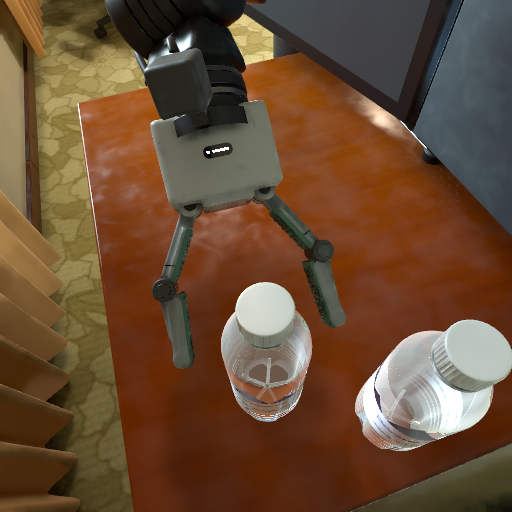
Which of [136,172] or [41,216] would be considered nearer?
[136,172]

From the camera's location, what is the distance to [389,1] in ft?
1.316

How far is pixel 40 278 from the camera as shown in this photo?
1066 millimetres

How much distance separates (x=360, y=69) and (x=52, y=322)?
100.8 cm

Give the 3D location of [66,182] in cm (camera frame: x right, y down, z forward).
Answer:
(-75.1, -29.1, 152.9)

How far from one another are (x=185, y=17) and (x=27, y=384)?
35.75 inches

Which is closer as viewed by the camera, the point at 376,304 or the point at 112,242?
the point at 376,304

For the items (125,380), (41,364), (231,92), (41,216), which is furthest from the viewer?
(41,216)

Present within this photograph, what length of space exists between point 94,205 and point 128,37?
0.790ft

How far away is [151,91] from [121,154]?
0.365m

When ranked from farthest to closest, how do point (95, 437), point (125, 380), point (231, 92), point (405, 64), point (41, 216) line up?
point (41, 216), point (95, 437), point (405, 64), point (125, 380), point (231, 92)

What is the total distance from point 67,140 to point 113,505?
139.8 centimetres

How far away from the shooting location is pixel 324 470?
12.16 inches

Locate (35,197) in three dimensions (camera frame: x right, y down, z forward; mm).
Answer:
(-820, -217, 1435)

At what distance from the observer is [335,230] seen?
1.423 feet

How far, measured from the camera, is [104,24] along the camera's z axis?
2049mm

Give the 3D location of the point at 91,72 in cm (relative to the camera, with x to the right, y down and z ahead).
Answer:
(-82.0, -91.5, 192.5)

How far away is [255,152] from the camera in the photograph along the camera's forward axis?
25.1cm

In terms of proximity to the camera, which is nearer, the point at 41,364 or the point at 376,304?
the point at 376,304

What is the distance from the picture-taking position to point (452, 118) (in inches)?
15.79

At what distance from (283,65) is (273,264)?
1.195 ft

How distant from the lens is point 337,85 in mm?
574

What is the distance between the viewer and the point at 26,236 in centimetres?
105.8
